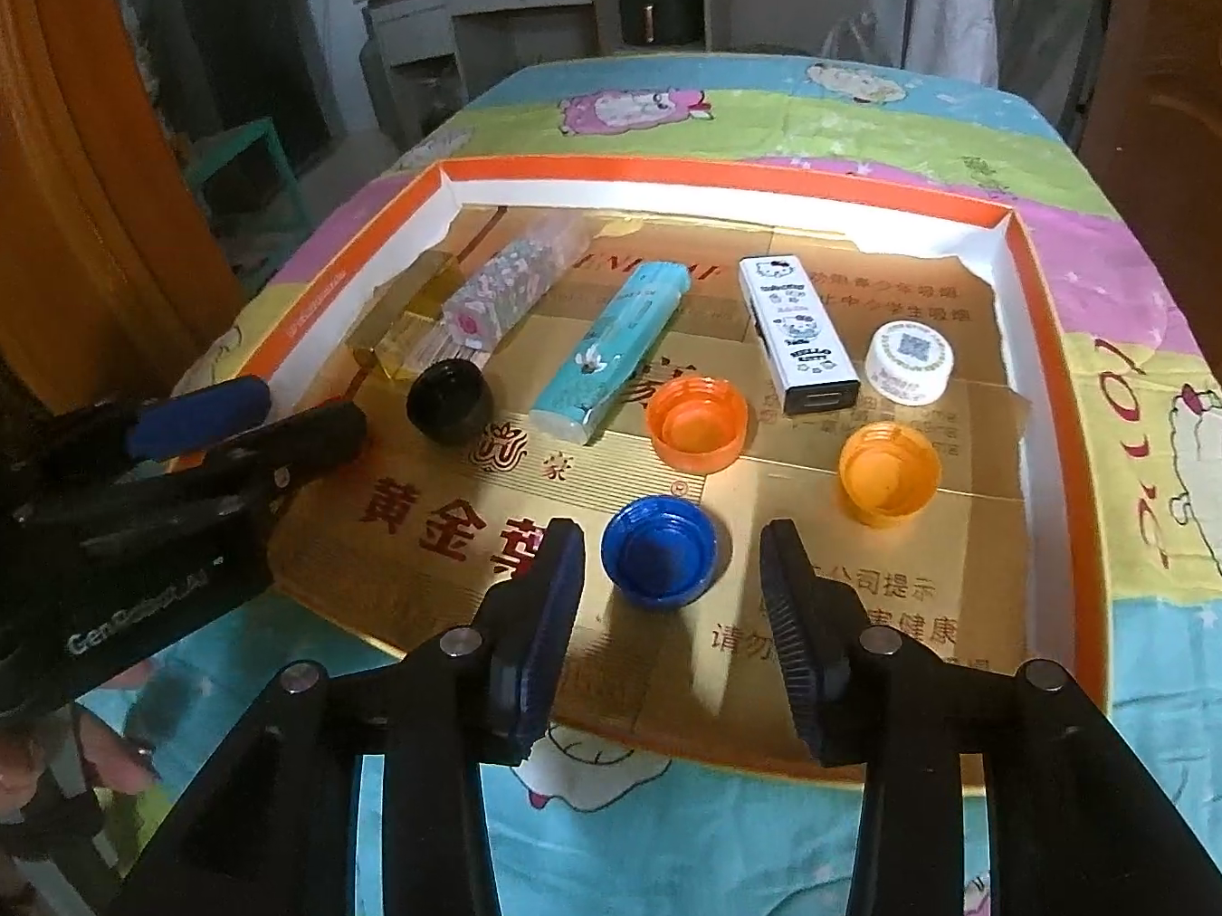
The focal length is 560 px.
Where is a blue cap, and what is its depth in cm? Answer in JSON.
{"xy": [658, 547], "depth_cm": 14.5}
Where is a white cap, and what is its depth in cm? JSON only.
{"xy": [910, 359], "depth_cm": 17.4}
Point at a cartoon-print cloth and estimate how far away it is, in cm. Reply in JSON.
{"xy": [613, 845], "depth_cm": 10.1}
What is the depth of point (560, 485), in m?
0.169
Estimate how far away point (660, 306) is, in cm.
20.0
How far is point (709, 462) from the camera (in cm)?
16.1
